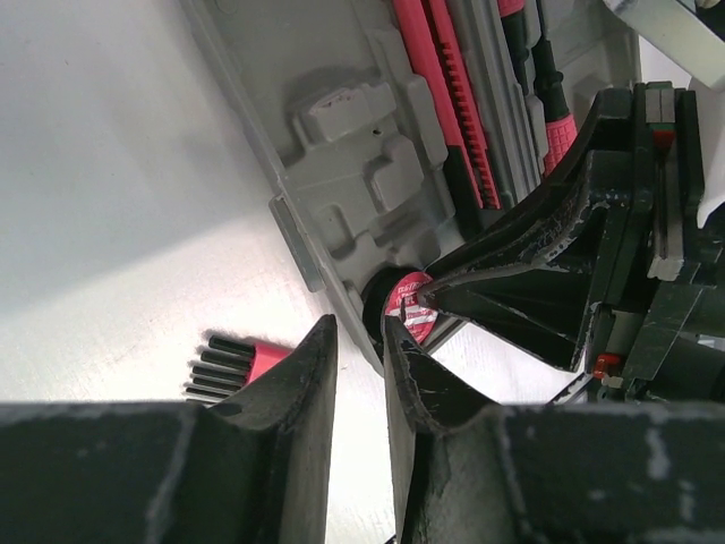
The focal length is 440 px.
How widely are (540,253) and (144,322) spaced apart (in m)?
0.152

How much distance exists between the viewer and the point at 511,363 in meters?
0.316

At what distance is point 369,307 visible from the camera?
213 mm

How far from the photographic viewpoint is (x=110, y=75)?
14.8 cm

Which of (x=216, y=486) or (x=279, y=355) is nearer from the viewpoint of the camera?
(x=216, y=486)

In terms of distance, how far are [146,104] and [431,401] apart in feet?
0.473

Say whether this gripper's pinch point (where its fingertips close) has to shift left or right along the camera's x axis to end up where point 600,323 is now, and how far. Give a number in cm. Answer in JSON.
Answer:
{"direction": "right", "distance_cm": 8.6}

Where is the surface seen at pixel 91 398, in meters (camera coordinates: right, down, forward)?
(-0.106, 0.049, 0.168)

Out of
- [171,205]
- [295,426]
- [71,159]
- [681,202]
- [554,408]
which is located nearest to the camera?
[554,408]

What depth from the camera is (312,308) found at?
213mm

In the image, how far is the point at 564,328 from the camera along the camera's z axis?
182 mm

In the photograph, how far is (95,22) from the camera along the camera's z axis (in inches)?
5.59

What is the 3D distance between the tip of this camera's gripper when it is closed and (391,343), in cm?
3.5

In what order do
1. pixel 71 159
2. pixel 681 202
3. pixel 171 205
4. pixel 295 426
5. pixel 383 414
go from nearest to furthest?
pixel 295 426
pixel 681 202
pixel 71 159
pixel 171 205
pixel 383 414

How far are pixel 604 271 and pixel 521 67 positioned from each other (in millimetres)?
136

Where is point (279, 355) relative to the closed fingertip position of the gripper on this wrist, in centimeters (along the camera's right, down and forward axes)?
(-3.8, 1.9, 5.4)

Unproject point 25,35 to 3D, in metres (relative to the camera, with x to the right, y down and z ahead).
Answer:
(-0.104, -0.072, 0.134)

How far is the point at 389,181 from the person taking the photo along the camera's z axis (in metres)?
0.200

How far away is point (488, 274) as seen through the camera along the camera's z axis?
7.14 inches

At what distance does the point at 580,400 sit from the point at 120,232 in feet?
1.261

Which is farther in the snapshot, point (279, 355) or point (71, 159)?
point (279, 355)

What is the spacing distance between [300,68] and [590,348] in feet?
0.519

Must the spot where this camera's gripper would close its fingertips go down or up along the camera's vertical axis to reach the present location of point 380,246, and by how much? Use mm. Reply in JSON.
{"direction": "up", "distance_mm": 31}

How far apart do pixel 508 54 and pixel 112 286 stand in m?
0.204

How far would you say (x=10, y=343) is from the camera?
0.493ft

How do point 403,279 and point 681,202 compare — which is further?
point 403,279

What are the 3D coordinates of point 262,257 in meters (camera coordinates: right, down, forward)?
(-0.045, -0.006, 0.193)
